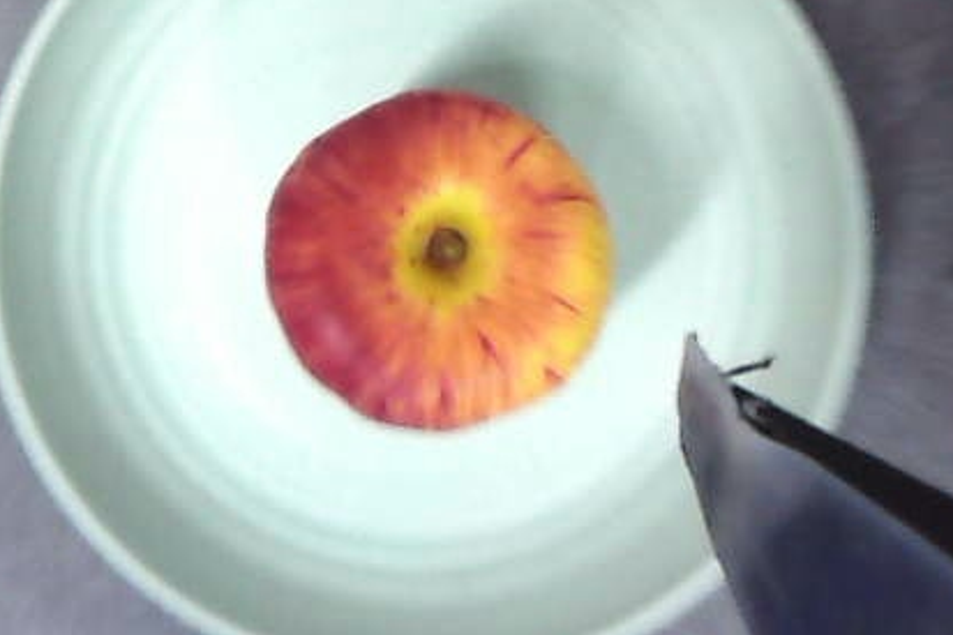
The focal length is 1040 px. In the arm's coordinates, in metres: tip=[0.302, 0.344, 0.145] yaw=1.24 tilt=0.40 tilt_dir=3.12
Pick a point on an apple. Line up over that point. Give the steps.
Apple: pixel (441, 257)
Where the gripper would land: (366, 334)
Gap right in the image ≈ 0.014 m
Gap up in the image ≈ 0.014 m
Image right, in the arm's axes = (cos(yaw), sin(yaw)) = (cos(1.24), sin(1.24)) = (0.325, 0.946)
Image up, in the arm's axes = (-sin(yaw), cos(yaw)) = (-0.946, 0.325)
Move = gap right × image right + gap up × image up = 0.014 × (0.325, 0.946) + 0.014 × (-0.946, 0.325) = (-0.009, 0.018) m
Goal = tip + move = (0.302, 0.344) + (-0.009, 0.018) = (0.293, 0.362) m
Length of the move = √((-0.009)² + 0.018²) = 0.02012 m
Lined up before the move (within 0.02 m)? 0.02012 ≥ 0.02, so no
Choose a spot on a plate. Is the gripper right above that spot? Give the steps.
Plate: pixel (171, 79)
Where the gripper would land: (366, 334)
Gap right in the image ≈ -0.053 m
Gap up in the image ≈ 0.054 m
Image right, in the arm's axes = (cos(yaw), sin(yaw)) = (cos(1.24), sin(1.24)) = (0.325, 0.946)
Image up, in the arm's axes = (-sin(yaw), cos(yaw)) = (-0.946, 0.325)
Move = gap right × image right + gap up × image up = -0.053 × (0.325, 0.946) + 0.054 × (-0.946, 0.325) = (-0.068, -0.033) m
Goal = tip + move = (0.302, 0.344) + (-0.068, -0.033) = (0.234, 0.311) m
Length of the move = √((-0.068)² + (-0.033)²) = 0.076 m
Lined up (within 0.02 m)? 0.076 ≥ 0.02, so no
